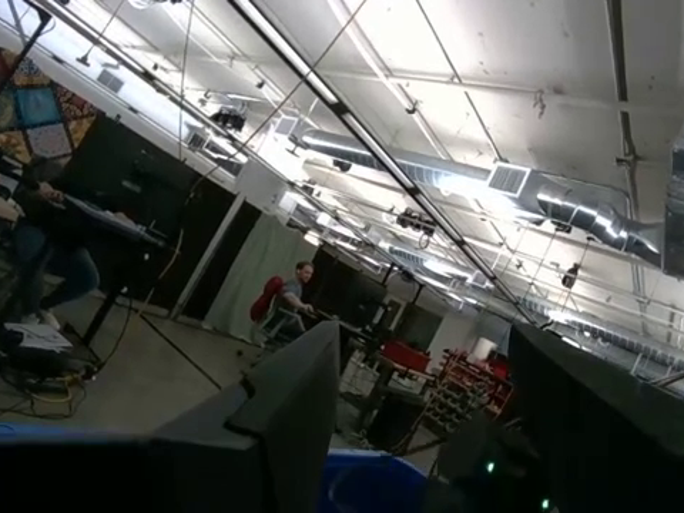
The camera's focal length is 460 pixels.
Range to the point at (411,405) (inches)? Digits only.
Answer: 166.2
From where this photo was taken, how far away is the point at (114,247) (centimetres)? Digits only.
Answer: 310.7
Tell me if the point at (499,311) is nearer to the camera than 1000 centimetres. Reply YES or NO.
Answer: YES
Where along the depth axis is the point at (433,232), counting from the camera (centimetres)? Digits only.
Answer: 538.6
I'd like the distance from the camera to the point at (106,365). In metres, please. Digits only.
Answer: 3.222
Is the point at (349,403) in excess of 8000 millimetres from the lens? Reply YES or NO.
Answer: NO
